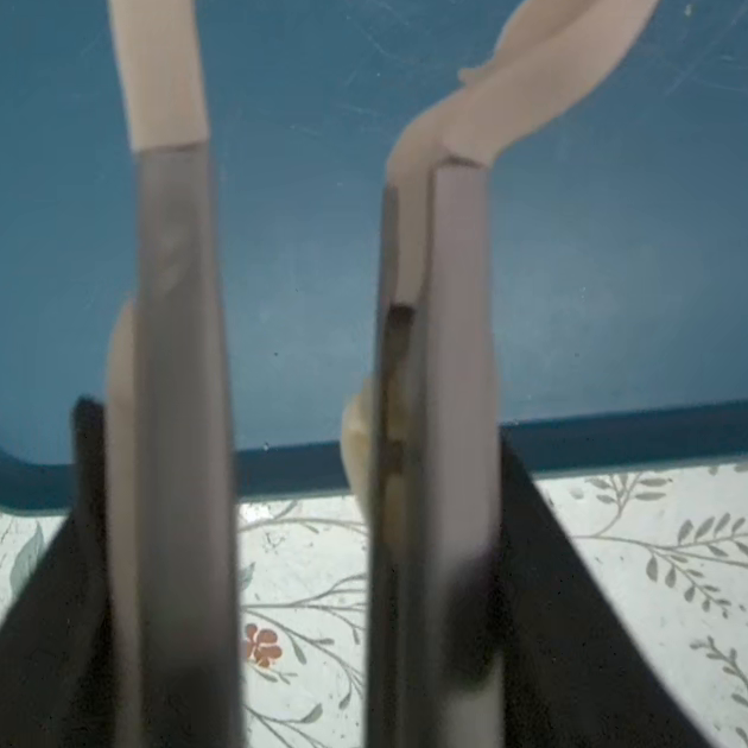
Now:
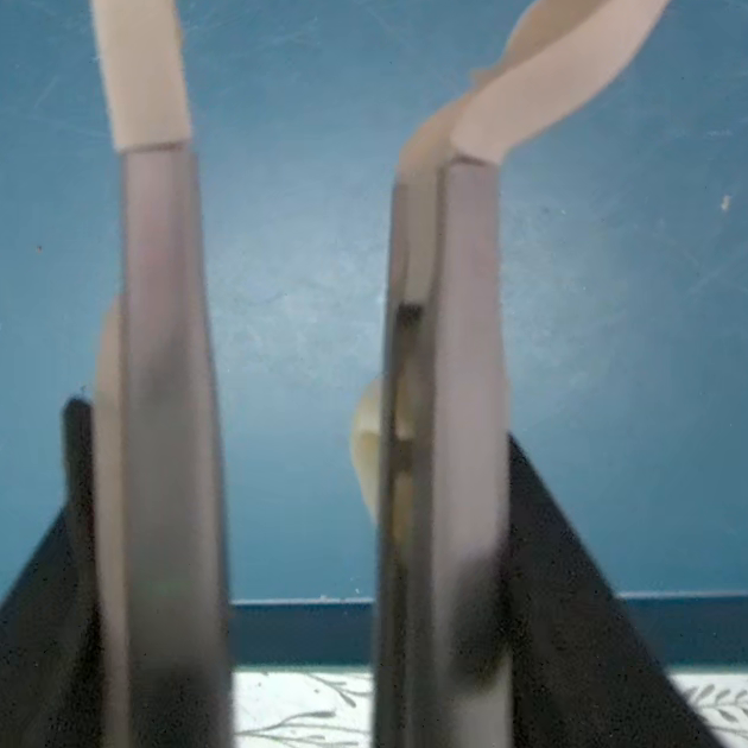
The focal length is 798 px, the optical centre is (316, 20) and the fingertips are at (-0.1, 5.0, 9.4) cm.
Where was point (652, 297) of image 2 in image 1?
[635, 97]
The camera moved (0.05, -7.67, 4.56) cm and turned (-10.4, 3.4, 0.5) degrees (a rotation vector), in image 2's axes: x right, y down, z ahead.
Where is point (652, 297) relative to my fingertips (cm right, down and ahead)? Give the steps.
Same point in image 1: (635, 97)
Lens distortion: small
With the camera's turn undone = (635, 97) rotated by (10.4, -3.4, -0.5) degrees = (581, -51)
Shift in y = -51 - 297 = -348 px
Pixels from centre = -51 - 20 = -71 px
Depth = (focal length · move down - pixels from centre · move ahead) / shift = (798 · (-7.67) - (-71) · 4.56) / (-348) = (-6120.66 - (-323.76)) / (-348) = -5796.9 / (-348) = 16.7 cm
Right of the camera ≈ 7.1 cm
Down from the camera ≈ 5.4 cm
From the fingertips = (right, down, depth) - fingertips = (7.1, 5.4, 16.7) - (-0.1, 5.0, 9.4) = (7.2, 0.4, 7.3) cm
Is that point where the fingertips would close? no
